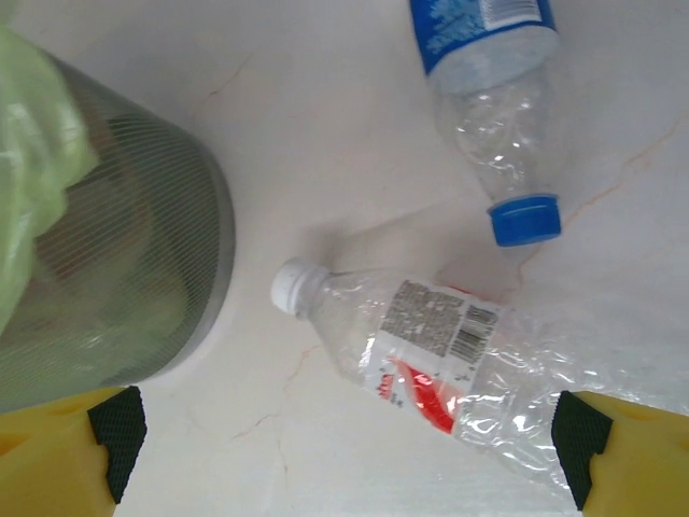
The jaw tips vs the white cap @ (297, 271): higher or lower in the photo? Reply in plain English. The jaw tips are lower in the photo.
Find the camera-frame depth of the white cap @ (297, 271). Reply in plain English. It's roughly 23.3 centimeters from the lens.
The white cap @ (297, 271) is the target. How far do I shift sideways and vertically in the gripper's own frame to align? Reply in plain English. It's 2.7 centimeters left and 3.9 centimeters down.
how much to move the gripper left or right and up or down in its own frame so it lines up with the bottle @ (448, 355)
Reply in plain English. It's 4.3 centimeters right and 4.5 centimeters down in the gripper's frame.
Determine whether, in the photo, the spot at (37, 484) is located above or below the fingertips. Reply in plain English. The spot at (37, 484) appears below the fingertips in the photo.
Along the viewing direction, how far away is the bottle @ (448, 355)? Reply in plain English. Looks like 18.0 centimeters.
